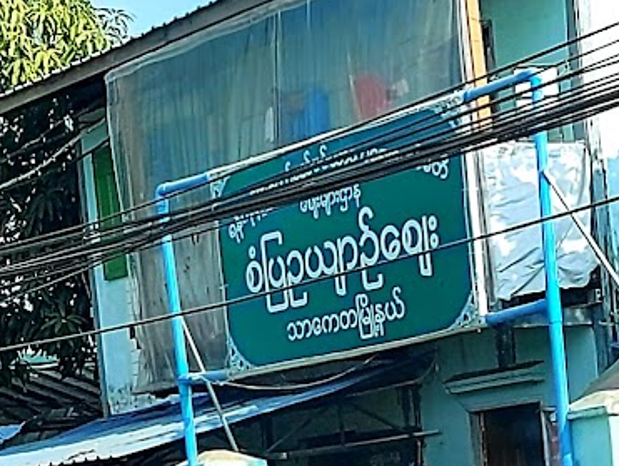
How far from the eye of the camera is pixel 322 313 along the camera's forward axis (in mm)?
13348

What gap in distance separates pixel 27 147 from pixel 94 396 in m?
2.80

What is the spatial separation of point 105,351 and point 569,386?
545cm

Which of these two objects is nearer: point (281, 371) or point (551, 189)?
point (551, 189)

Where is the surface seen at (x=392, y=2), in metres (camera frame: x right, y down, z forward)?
(0.60, -1.67, 13.51)

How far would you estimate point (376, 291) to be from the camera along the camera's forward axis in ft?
42.4

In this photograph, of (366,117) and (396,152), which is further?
(366,117)

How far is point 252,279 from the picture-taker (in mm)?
13777

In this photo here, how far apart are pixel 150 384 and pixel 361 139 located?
12.2 ft

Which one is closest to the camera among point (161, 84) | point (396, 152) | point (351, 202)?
point (396, 152)

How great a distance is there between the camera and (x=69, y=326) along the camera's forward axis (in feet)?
59.9

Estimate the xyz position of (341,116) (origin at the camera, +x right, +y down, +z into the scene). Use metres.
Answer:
(0.24, -0.88, 13.97)

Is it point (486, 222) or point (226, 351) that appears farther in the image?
point (226, 351)

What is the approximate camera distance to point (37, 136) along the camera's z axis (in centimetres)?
1830

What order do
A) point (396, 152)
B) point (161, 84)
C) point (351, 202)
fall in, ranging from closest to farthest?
point (396, 152) → point (351, 202) → point (161, 84)

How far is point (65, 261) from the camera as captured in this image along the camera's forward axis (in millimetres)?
13387

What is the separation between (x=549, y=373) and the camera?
13.1 meters

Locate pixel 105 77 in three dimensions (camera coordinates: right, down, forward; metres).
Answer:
(-1.81, -1.38, 16.31)

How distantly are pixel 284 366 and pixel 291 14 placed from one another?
9.31 ft

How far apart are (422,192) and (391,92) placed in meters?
1.26

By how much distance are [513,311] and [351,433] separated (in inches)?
131

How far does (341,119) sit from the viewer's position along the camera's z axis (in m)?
14.0

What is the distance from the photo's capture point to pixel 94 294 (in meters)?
17.3
